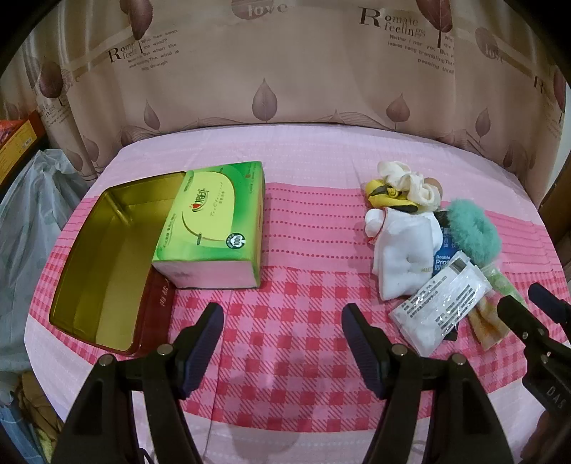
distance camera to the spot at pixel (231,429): 13.3 cm
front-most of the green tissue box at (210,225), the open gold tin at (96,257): The green tissue box
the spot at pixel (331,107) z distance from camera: 36.1 cm
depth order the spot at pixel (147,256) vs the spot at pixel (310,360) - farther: The spot at pixel (147,256)
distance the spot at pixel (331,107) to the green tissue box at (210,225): 35.1 cm
